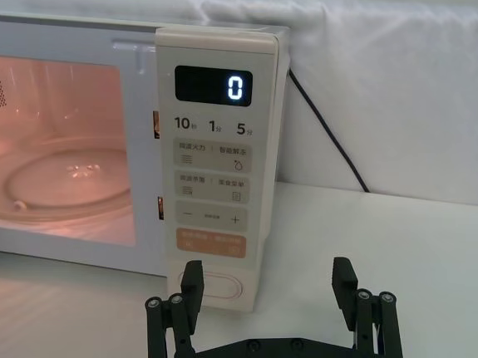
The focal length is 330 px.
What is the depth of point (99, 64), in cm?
22.8
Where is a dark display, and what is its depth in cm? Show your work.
Location: (214, 86)
Edges: (174, 82), (251, 89)
Size in the image = sqrt((251 - 174)^2 + (89 - 82)^2) = 77 px
Real size: about 5.4 cm
Distance from the camera = focal length * real size / size in the image = 330 * 5.4 / 77 = 23.1 cm
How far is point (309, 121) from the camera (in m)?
0.539
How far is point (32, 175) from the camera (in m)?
0.433
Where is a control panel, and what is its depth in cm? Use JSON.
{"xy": [215, 167], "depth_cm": 24.9}
